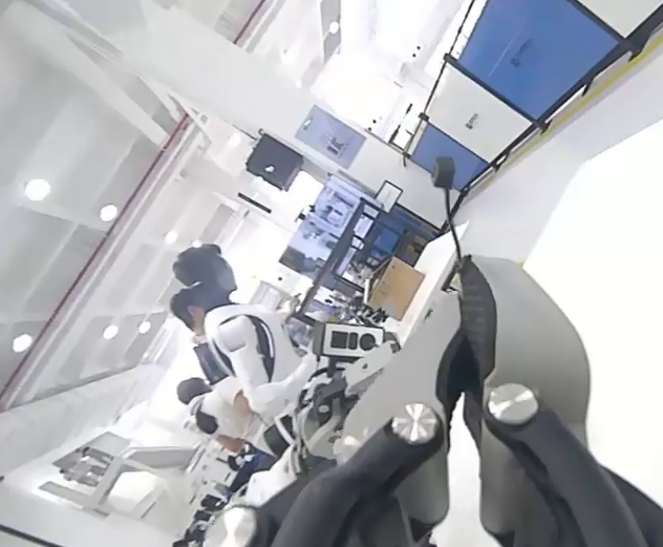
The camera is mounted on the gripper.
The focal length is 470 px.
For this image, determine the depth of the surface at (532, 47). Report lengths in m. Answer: 3.25 m.
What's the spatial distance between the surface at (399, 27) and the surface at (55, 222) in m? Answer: 4.03 m.
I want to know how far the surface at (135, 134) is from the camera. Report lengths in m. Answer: 5.44 m.
